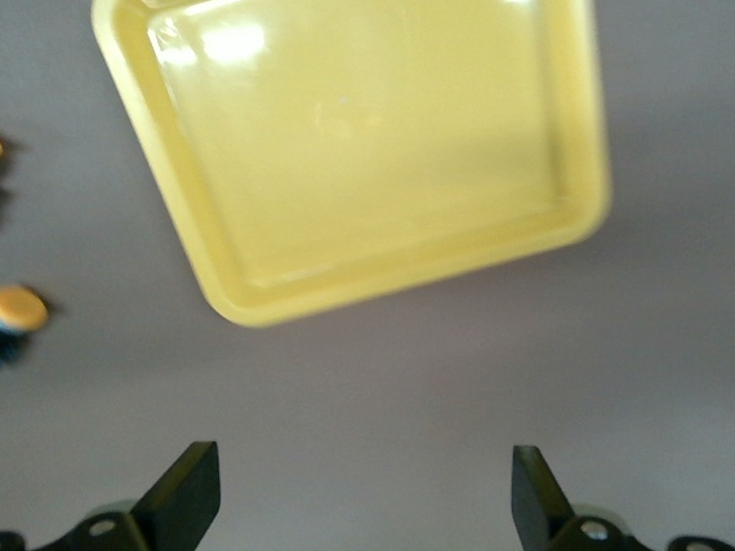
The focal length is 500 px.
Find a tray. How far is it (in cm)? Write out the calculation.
Location: (361, 129)
Edges: (144, 149), (602, 106)
Apparent span = sqrt((602 - 144)^2 + (149 - 106)^2) = 460 px
Physical span: about 35.0 cm
Distance = focal length * physical span / apparent span = 500 * 35.0 / 460 = 38.0 cm
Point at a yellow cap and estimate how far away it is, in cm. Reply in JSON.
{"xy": [17, 307], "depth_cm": 39.4}
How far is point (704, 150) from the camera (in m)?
0.425
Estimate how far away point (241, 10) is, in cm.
36.1
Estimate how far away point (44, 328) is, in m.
0.429
